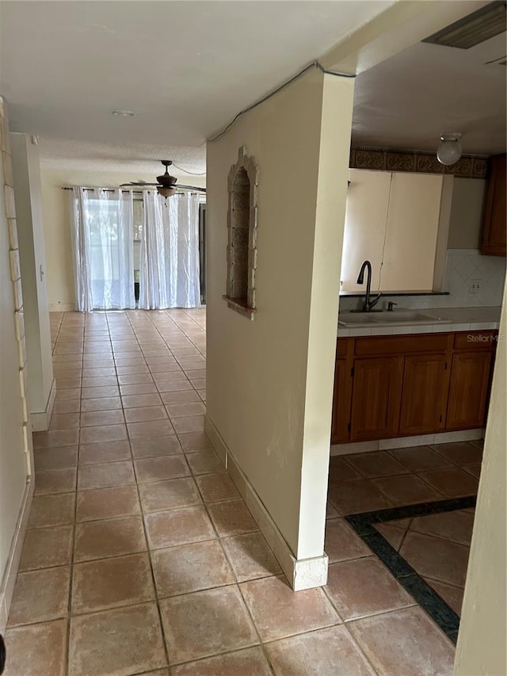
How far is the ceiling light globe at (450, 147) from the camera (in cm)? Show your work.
Endpoints: (449, 133), (449, 166)
Actual size ≈ 18.5 cm
Size in the image = 166 - 133 = 33 px
Focal length ≈ 480 px
Depth = focal length · actual size / size in the image = 480 · 18.5 / 33 = 269.1 cm
